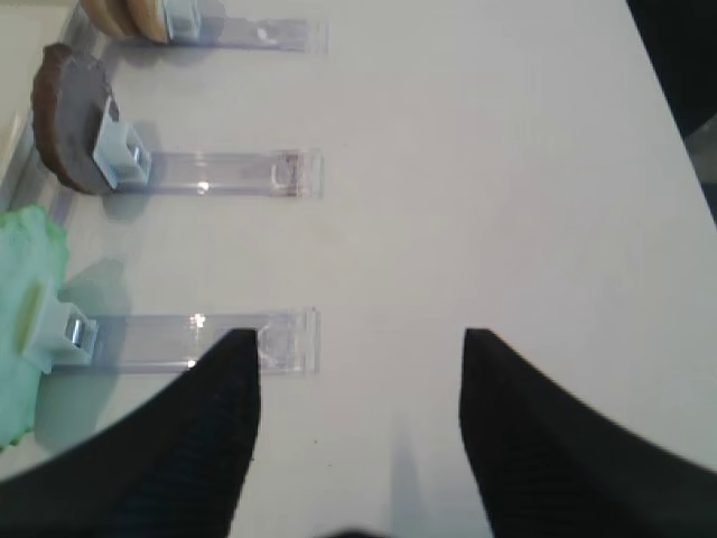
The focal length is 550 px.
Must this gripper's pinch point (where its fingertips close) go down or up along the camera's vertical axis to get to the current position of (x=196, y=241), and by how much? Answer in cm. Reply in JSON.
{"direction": "up", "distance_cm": 3.2}

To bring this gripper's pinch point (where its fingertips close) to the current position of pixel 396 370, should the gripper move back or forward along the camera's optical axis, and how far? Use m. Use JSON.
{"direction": "forward", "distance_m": 0.197}

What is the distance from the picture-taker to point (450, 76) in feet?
1.46

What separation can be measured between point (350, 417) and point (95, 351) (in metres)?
0.15

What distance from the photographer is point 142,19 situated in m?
0.40

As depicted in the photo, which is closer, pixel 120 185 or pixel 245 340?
pixel 245 340

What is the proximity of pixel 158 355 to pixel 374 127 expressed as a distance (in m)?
0.22

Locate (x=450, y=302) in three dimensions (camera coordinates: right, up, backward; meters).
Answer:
(0.056, -0.032, -0.343)

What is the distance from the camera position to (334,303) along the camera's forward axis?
0.34 metres

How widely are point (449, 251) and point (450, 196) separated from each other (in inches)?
1.76

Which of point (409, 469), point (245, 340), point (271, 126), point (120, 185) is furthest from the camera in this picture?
point (271, 126)

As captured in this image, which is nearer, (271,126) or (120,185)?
(120,185)

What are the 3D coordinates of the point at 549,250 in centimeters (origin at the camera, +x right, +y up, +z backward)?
(12.5, 0.1, -36.4)

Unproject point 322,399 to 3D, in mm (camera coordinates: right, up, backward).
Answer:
(-22, -84, -310)

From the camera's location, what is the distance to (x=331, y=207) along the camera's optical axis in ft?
1.23

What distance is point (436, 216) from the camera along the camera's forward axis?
37.4 cm

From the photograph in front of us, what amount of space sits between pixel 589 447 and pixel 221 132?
1.232 feet

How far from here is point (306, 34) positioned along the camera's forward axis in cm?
46.4

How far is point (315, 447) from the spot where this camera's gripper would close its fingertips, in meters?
0.20

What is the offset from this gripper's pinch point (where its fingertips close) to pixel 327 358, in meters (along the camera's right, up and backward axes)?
(-0.020, -0.037, -0.199)

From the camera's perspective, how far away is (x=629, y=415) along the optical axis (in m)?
0.31

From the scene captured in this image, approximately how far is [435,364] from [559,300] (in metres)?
0.09

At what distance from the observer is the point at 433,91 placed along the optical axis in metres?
0.43

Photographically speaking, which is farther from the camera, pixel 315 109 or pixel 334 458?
pixel 315 109

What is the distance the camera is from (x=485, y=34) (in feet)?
1.55

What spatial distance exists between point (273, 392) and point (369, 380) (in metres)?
0.06

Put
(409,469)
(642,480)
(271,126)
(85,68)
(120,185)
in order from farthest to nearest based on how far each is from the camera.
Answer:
1. (271,126)
2. (120,185)
3. (85,68)
4. (409,469)
5. (642,480)
